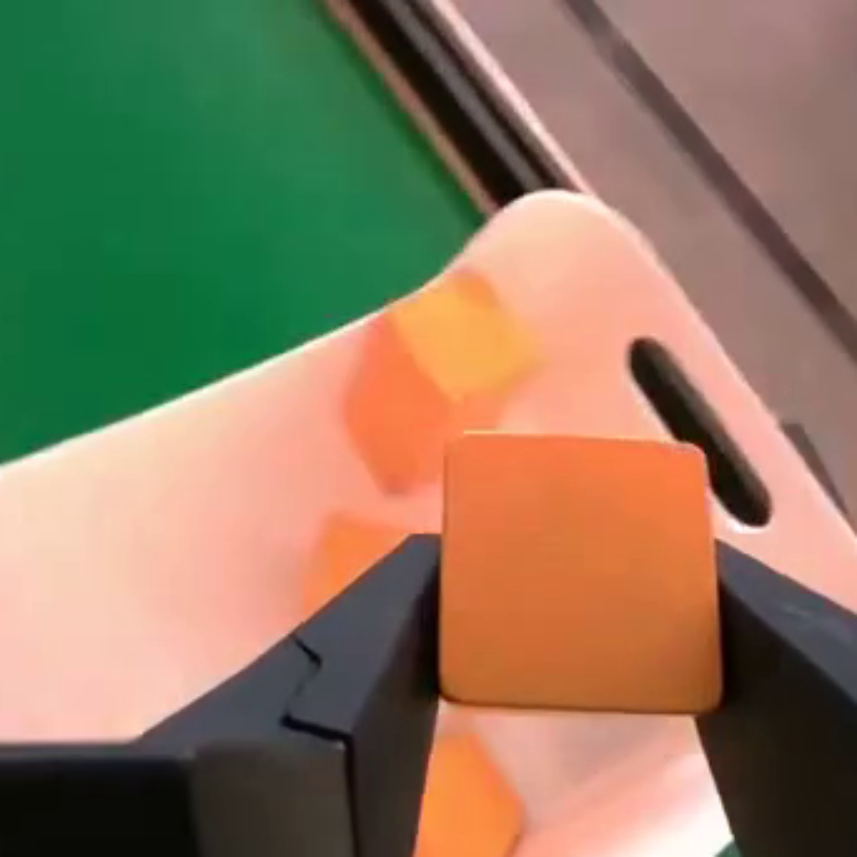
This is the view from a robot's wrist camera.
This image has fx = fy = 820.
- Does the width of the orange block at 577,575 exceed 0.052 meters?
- No
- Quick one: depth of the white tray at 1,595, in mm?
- 177 millimeters
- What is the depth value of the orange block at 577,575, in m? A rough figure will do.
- 0.09 meters
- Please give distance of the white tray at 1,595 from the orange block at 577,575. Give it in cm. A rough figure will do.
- 15 centimeters
